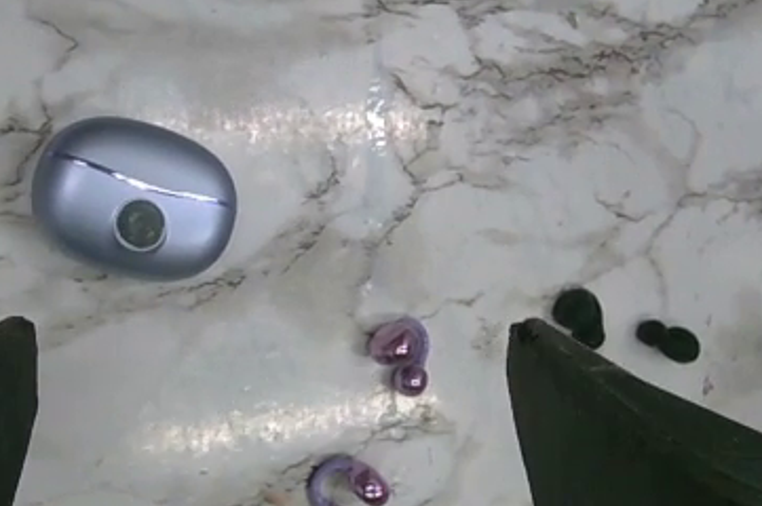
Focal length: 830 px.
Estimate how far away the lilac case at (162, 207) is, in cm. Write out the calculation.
Actual size ≈ 6.2 cm
Endpoints: (37, 165), (231, 230)
Size in pixels = √((231 − 37)² + (230 − 165)²) = 205 px
Depth = focal length × actual size ÷ size in pixels = 830 × 6.2 ÷ 205 = 25.1 cm
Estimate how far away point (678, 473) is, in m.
0.081
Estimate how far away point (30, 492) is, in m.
0.262
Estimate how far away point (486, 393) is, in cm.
33.4
